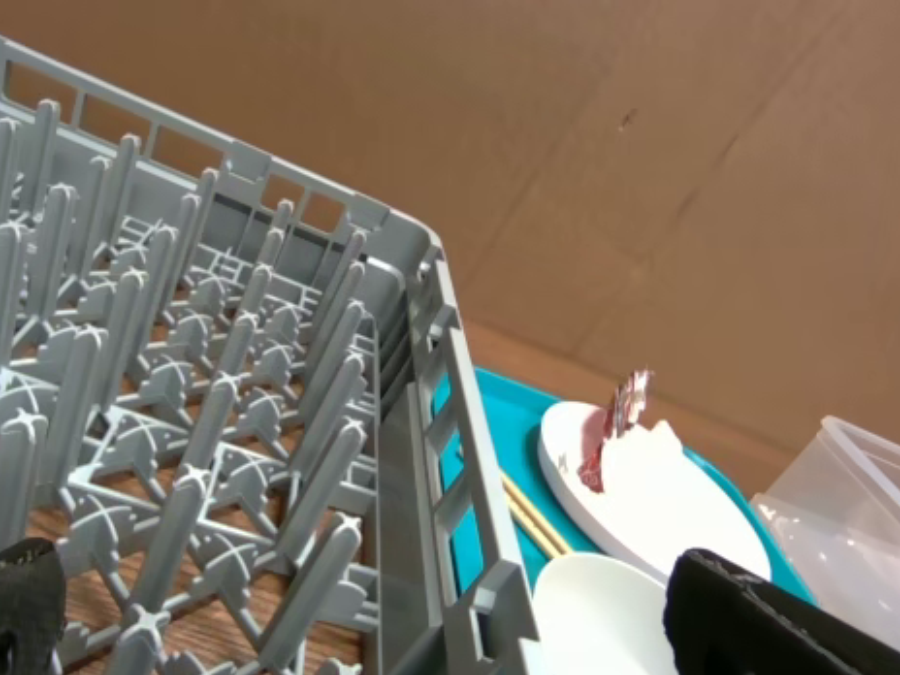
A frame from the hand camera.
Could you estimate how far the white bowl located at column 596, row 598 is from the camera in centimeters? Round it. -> 33
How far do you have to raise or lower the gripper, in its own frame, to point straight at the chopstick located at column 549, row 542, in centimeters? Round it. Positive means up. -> -20
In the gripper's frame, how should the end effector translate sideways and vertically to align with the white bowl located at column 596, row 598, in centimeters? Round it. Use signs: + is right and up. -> (+12, -19)
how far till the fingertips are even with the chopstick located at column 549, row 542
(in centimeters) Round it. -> 22
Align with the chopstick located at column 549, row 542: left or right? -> right
